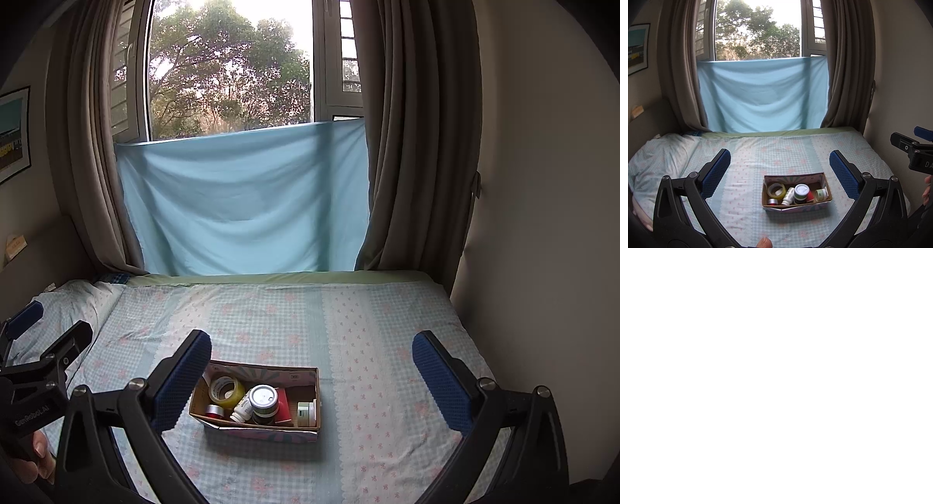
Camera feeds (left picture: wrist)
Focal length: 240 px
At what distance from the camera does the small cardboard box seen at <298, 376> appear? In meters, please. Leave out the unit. 0.576
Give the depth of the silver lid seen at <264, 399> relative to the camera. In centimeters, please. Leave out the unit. 48.7
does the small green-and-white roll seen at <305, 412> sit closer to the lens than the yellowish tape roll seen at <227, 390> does Yes.
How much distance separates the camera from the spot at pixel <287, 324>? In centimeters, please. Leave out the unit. 80.4
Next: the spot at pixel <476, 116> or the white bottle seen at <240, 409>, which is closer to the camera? white bottle seen at <240, 409>
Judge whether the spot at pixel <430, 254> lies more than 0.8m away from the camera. Yes.
